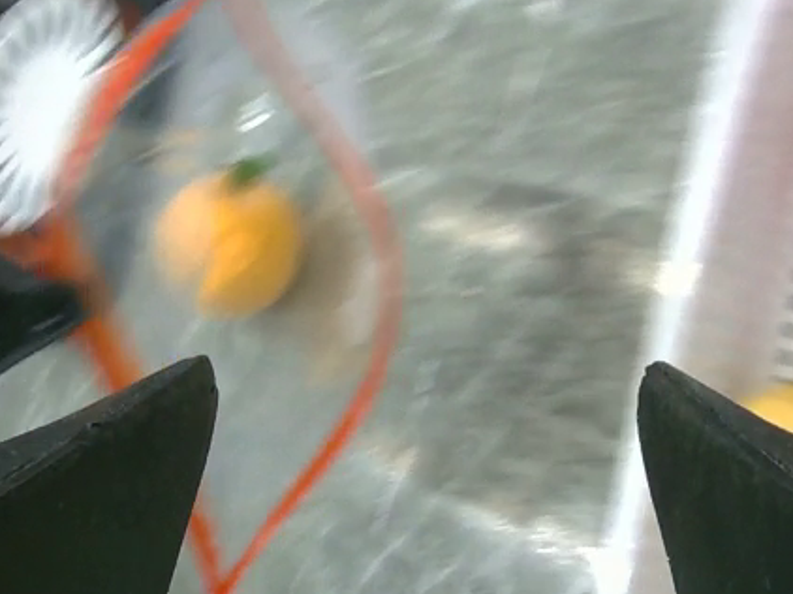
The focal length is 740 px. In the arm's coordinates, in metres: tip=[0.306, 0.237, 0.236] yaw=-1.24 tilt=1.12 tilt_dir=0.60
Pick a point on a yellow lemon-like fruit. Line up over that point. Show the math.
Yellow lemon-like fruit: at (230, 235)
Spot straight below the gripper: (668, 401)
Error right in the picture ≈ -0.216 m
Error up in the picture ≈ 0.089 m
Picture right, in the arm's axes = (cos(yaw), sin(yaw)) = (cos(-1.24), sin(-1.24)) = (0.325, -0.946)
Picture up, in the arm's axes = (-sin(yaw), cos(yaw)) = (0.946, 0.325)
Move = error right * picture right + error up * picture up = -0.216 * (0.325, -0.946) + 0.089 * (0.946, 0.325) = (0.014, 0.233) m
Target = tip + move = (0.306, 0.237) + (0.014, 0.233) = (0.320, 0.470) m
Distance to move = sqrt(0.014^2 + 0.233^2) = 0.233 m
Lined up before moving (within 0.02 m)? 0.233 >= 0.02, so no
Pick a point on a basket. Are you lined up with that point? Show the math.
Basket: at (790, 277)
Spot straight below the gripper: (668, 401)
Error right in the picture ≈ 0.056 m
Error up in the picture ≈ 0.054 m
Picture right, in the arm's axes = (cos(yaw), sin(yaw)) = (cos(-1.24), sin(-1.24)) = (0.325, -0.946)
Picture up, in the arm's axes = (-sin(yaw), cos(yaw)) = (0.946, 0.325)
Move = error right * picture right + error up * picture up = 0.056 * (0.325, -0.946) + 0.054 * (0.946, 0.325) = (0.069, -0.035) m
Target = tip + move = (0.306, 0.237) + (0.069, -0.035) = (0.375, 0.202) m
Distance to move = sqrt(0.069^2 + (-0.035)^2) = 0.077 m
Lined up (within 0.02 m)? 0.077 >= 0.02, so no
